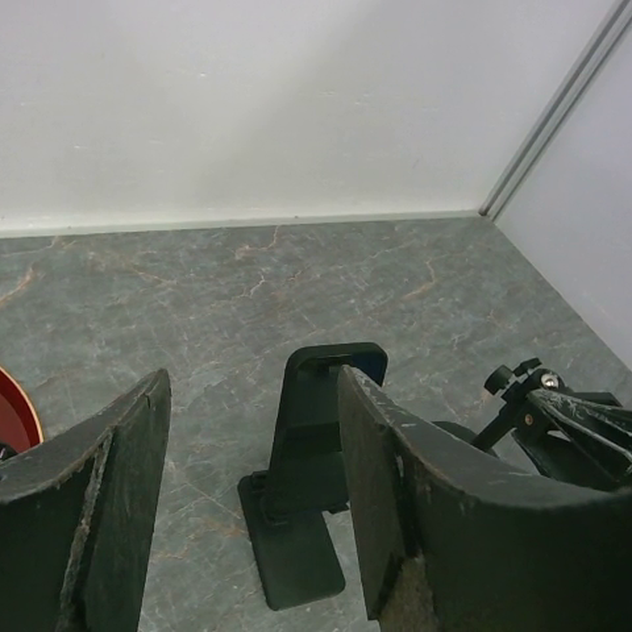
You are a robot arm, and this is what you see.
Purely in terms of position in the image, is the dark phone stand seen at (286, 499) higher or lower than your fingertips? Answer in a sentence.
The dark phone stand seen at (286, 499) is lower in the image.

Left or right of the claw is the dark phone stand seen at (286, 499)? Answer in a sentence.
The lateral correction needed for the dark phone stand seen at (286, 499) is to the right.

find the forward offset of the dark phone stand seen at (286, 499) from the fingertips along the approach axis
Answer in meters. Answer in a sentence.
The fingertips would draw even with the dark phone stand seen at (286, 499) after a forward move of 0.063 m.

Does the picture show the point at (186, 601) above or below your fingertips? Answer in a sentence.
In the picture, the point at (186, 601) is below the fingertips.

